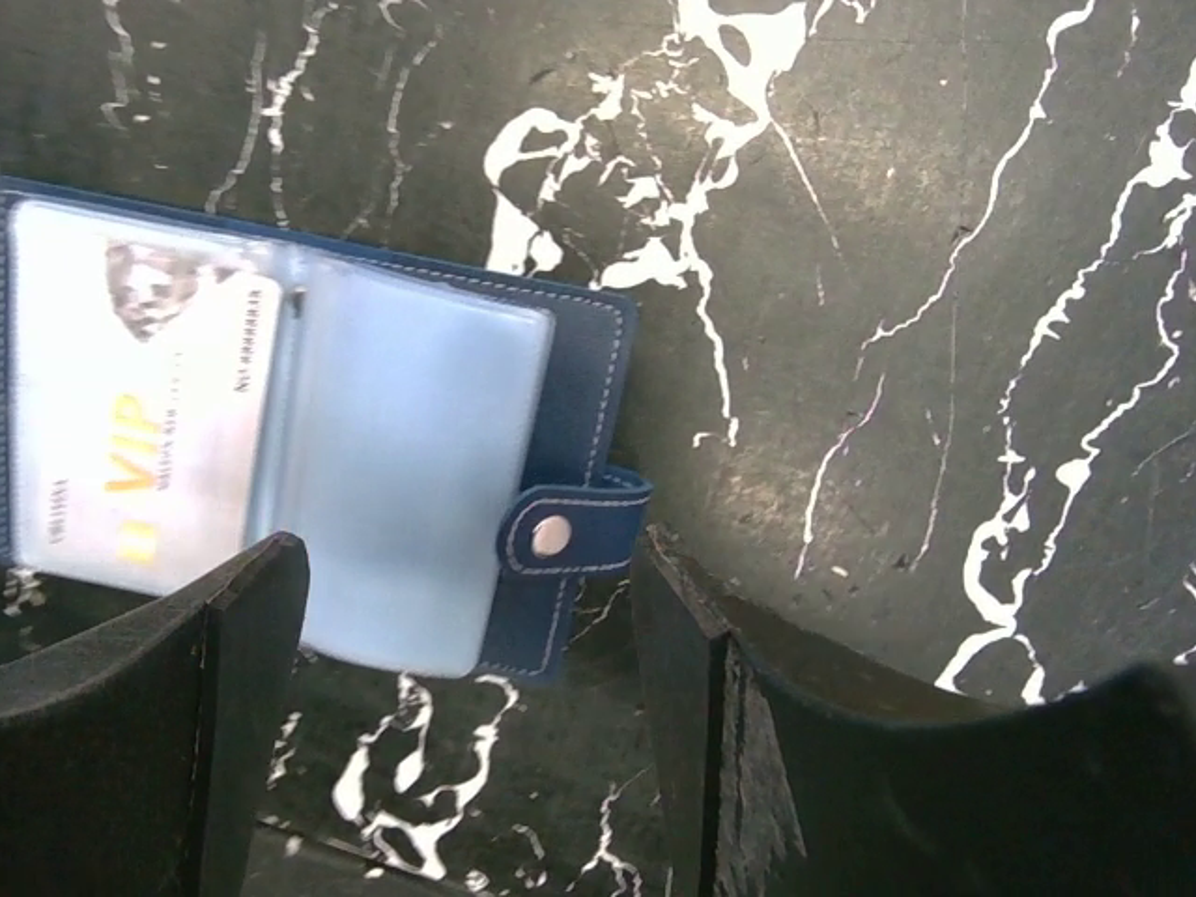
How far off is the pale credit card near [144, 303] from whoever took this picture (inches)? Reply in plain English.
Along the camera's viewing axis, the pale credit card near [144, 303] is 7.5 inches out.
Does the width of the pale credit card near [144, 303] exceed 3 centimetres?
Yes
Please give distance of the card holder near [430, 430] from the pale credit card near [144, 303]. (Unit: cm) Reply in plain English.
The segment joining the card holder near [430, 430] and the pale credit card near [144, 303] has a length of 7.5 centimetres.
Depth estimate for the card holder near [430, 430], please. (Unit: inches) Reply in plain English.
From the lens, the card holder near [430, 430] is about 7.2 inches away.
